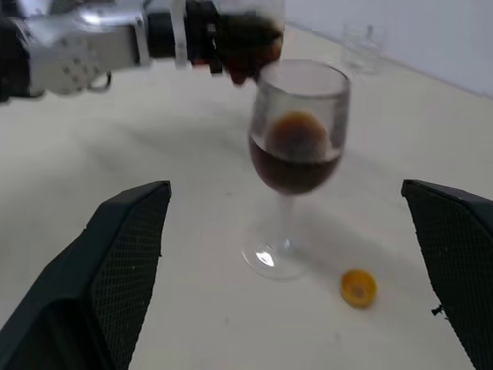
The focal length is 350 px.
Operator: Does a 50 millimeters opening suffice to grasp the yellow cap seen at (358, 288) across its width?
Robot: yes
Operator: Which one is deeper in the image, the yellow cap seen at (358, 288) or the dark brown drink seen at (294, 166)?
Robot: yellow cap
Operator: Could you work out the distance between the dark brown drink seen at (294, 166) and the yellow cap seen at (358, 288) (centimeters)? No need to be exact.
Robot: 14
